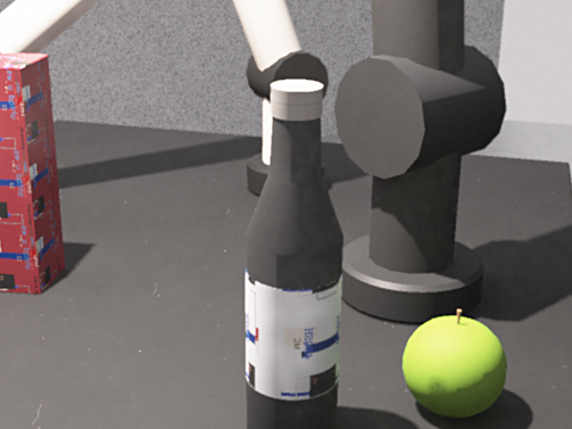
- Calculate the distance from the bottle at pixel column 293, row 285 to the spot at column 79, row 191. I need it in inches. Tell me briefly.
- approx 22.3 inches
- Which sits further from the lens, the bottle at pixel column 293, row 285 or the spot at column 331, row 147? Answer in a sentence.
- The spot at column 331, row 147 sits farther back.
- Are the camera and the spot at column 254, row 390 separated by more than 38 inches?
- no
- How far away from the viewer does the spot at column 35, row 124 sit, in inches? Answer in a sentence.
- It's roughly 29.0 inches from the lens.
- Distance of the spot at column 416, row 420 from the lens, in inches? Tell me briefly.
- 23.6 inches.
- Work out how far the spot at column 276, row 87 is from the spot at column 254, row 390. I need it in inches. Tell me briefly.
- Around 7.6 inches.
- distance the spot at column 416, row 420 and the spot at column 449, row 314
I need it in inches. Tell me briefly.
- roughly 5.8 inches
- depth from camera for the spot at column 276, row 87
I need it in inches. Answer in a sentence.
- It's about 19.8 inches away.
